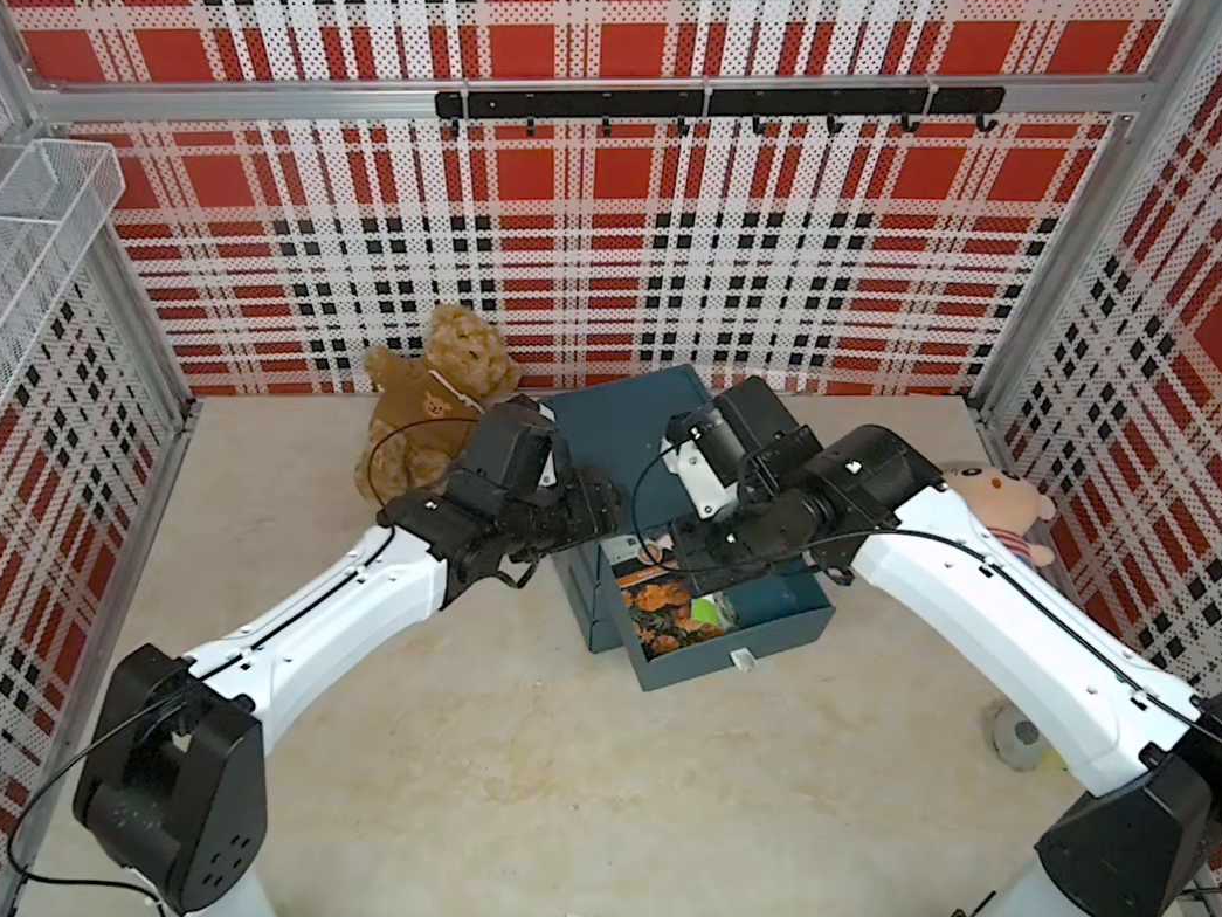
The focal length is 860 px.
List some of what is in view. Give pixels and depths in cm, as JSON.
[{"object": "brown teddy bear", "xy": [429, 404], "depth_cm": 112.0}]
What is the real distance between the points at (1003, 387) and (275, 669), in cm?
111.4
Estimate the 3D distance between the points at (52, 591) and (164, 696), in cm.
59.7
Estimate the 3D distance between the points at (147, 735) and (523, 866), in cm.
46.2
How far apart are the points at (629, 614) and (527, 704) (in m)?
0.187
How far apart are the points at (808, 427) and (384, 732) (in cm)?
57.5
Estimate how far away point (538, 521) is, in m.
0.725
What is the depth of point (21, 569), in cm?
92.3
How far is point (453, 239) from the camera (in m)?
1.091
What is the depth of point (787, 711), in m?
0.933
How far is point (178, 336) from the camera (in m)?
1.205
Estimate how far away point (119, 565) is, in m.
1.120
